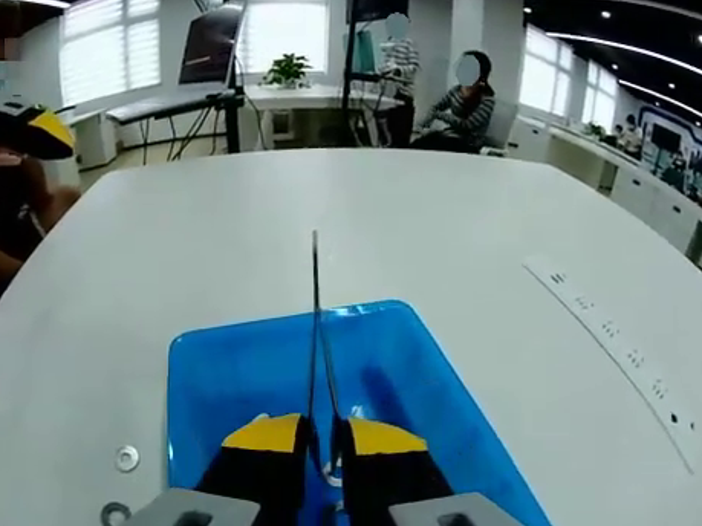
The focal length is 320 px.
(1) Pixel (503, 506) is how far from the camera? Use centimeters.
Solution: Close to 9 cm.
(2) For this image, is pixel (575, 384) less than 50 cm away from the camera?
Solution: yes
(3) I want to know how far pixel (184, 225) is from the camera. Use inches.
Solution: Looks like 13 in.
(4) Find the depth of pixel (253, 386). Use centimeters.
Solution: Estimated at 16 cm.
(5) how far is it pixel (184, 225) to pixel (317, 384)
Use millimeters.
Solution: ~255 mm
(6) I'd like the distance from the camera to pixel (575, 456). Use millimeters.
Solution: Approximately 138 mm.
